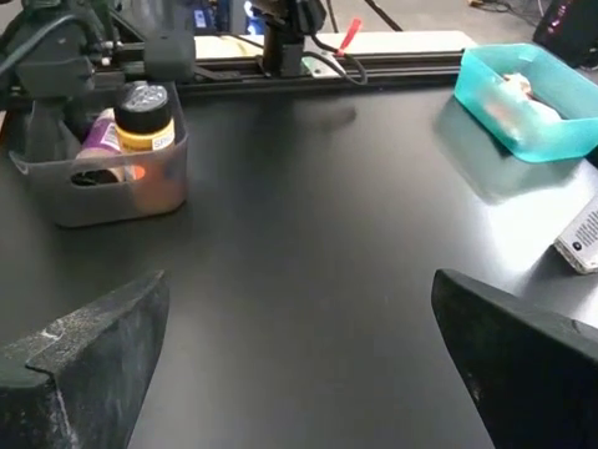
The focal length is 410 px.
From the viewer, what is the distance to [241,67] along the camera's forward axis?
1.836 ft

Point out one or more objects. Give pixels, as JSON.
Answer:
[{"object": "clear tray", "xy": [113, 192]}]

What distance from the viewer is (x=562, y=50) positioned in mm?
2778

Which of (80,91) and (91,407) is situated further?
(80,91)

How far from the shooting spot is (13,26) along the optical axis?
0.297 metres

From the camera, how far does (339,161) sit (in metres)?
0.468

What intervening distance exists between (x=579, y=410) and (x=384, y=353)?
255mm

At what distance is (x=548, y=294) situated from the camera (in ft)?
1.242

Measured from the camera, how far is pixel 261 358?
0.980 ft

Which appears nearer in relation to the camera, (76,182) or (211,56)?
(76,182)

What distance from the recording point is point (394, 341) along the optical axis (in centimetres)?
32.4

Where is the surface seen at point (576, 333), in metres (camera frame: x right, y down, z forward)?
(0.049, 0.019, 0.076)

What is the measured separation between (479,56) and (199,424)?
1.883 ft

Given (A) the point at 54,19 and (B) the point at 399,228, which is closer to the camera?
(A) the point at 54,19

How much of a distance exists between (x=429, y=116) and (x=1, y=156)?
0.516m

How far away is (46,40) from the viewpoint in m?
0.281

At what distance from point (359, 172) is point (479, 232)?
13.7 centimetres

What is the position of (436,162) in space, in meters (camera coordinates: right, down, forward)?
(0.162, -0.073, 0.490)
